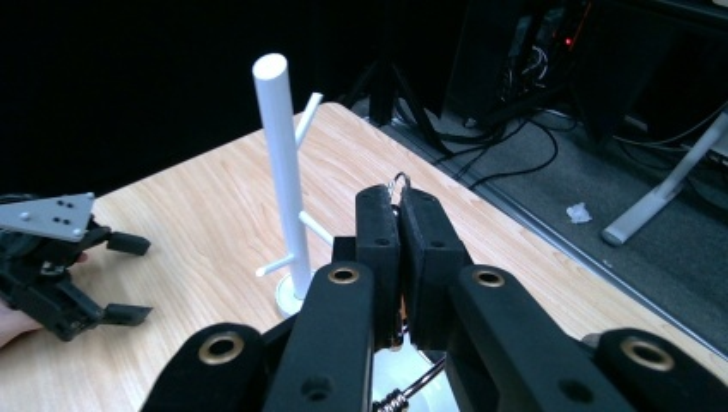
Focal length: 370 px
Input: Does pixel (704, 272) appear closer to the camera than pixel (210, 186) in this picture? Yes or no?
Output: No.
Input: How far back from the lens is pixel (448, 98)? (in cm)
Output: Roughly 159.6 cm.
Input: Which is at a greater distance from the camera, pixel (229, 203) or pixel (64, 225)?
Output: That's pixel (229, 203).
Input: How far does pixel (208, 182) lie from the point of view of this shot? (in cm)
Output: Close to 52.2 cm.
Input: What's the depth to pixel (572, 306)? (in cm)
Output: Roughly 39.6 cm.
